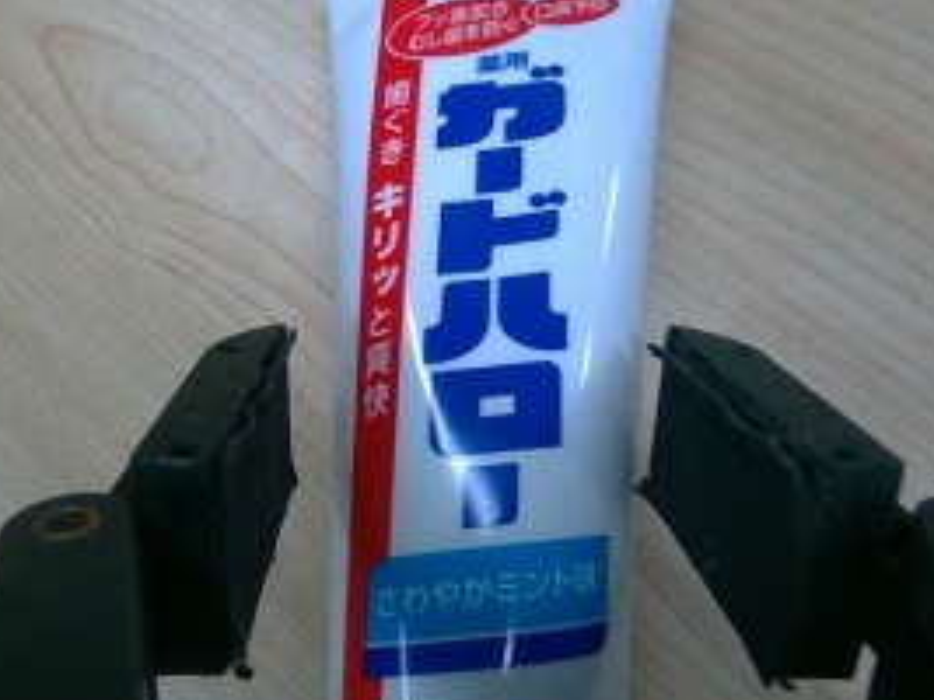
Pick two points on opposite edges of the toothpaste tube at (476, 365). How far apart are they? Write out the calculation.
Physical size ≈ 3.9 cm
Opposite edges: (341, 365), (638, 365)
Size in pixels = 638 − 341 = 297 px
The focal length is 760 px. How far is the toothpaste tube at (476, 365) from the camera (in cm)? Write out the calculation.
Distance from the camera = focal length × physical size / size in pixels = 760 × 3.9 / 297 = 10.0 cm
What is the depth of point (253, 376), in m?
0.084
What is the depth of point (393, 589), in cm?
10.1
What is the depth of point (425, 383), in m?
0.107
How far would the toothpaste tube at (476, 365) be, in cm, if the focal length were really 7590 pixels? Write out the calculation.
Distance from the camera = focal length × physical size / size in pixels = 7590 × 3.9 / 297 = 99.7 cm
